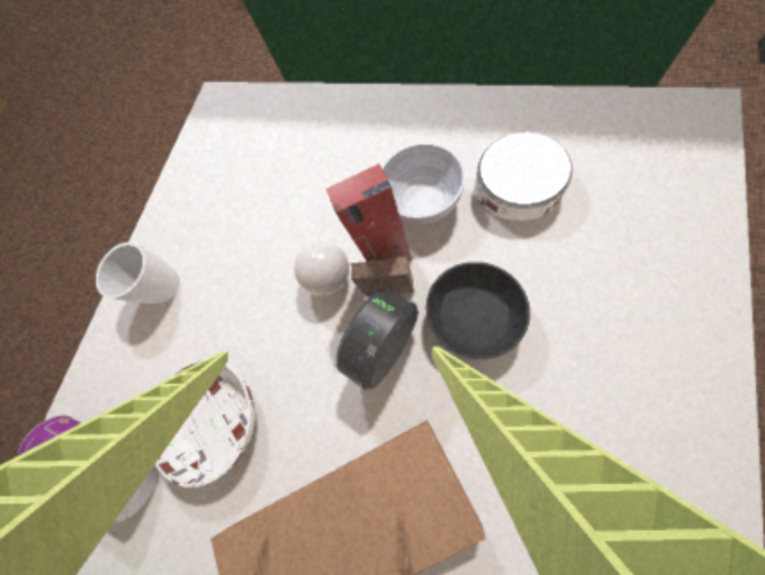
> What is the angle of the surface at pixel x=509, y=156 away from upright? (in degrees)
around 90°
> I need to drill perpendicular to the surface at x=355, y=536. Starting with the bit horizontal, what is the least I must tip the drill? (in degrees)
around 90°
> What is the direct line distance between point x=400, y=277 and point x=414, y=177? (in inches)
around 5.5 inches
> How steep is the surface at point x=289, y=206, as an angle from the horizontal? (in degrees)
around 0°
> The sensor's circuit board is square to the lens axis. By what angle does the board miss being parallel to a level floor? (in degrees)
around 18°
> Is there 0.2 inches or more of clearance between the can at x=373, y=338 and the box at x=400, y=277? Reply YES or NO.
YES
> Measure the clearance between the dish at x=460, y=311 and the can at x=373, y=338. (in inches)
around 0.3 inches
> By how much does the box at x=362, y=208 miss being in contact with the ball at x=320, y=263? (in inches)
around 0.7 inches
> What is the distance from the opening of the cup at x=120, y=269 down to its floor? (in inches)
around 2.4 inches
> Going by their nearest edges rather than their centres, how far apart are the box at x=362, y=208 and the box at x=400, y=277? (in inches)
around 0.2 inches
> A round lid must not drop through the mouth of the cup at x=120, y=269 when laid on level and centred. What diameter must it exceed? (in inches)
around 2.2 inches
